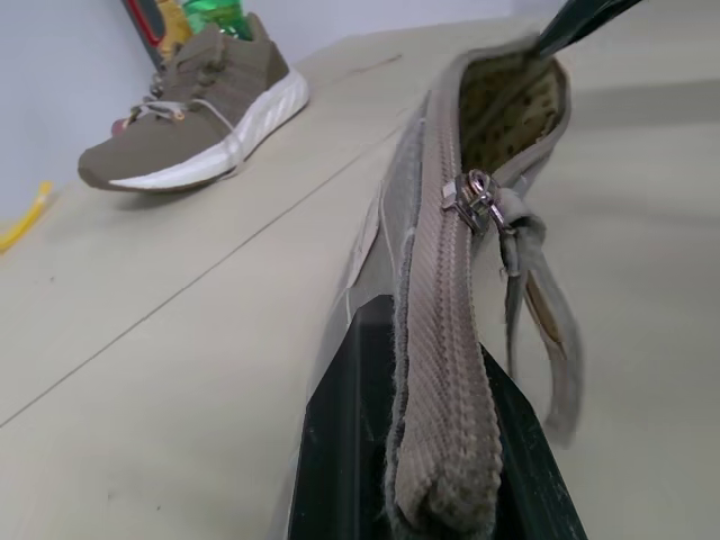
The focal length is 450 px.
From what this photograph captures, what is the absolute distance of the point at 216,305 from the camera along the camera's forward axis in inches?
9.86

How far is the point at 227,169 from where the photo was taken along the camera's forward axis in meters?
0.409

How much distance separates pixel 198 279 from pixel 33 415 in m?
0.109

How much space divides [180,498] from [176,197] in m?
0.306

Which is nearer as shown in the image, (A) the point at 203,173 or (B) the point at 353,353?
(B) the point at 353,353

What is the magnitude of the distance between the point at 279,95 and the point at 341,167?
0.574ft

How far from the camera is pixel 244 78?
0.438 metres

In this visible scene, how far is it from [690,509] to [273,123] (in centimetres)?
45.5

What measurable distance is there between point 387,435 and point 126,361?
0.705 ft

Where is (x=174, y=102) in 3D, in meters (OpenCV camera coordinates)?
(-0.170, -0.154, 0.403)

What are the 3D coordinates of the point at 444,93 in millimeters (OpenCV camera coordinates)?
(19, -41, 103)

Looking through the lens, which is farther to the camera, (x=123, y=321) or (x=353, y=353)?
(x=123, y=321)

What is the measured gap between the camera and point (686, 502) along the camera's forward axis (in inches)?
4.61

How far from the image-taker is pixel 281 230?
30.0 centimetres

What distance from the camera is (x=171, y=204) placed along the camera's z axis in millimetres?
396

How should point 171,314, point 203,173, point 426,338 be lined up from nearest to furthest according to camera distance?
1. point 426,338
2. point 171,314
3. point 203,173

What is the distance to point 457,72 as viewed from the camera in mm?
111

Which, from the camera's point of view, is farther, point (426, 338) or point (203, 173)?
point (203, 173)

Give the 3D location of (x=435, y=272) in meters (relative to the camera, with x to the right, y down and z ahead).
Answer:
(0.012, 0.000, 0.070)

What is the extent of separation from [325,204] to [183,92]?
0.205 metres

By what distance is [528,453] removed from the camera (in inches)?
2.37

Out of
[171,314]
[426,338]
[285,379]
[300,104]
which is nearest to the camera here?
[426,338]

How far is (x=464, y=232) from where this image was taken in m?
0.074
